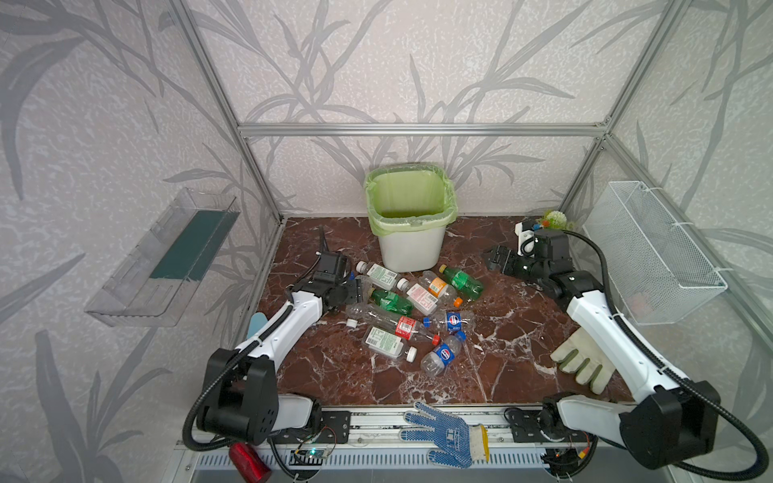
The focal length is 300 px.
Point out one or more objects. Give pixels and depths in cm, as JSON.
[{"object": "clear pepsi bottle blue cap", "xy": [442, 356], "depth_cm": 81.9}, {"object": "white trash bin", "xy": [407, 252], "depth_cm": 101.1}, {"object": "green bottle yellow cap", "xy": [470, 287], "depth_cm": 96.5}, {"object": "green plastic bin liner", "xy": [398, 197], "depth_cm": 105.3}, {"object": "green bottle", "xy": [391, 301], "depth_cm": 94.2}, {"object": "blue dotted work glove", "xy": [458, 443], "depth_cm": 72.4}]
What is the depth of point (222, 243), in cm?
73.4
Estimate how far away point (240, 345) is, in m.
0.456
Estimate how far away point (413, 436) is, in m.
0.732
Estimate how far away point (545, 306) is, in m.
0.977
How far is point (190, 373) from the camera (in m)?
0.785
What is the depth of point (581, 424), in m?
0.590
